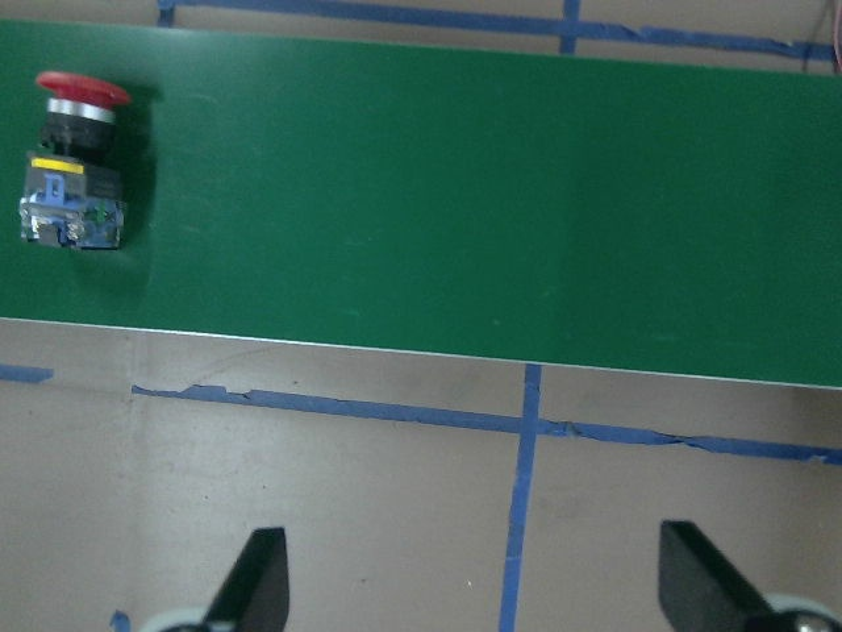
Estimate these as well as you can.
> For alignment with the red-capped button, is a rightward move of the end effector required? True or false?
false
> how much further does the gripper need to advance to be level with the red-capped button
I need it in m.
0.139 m
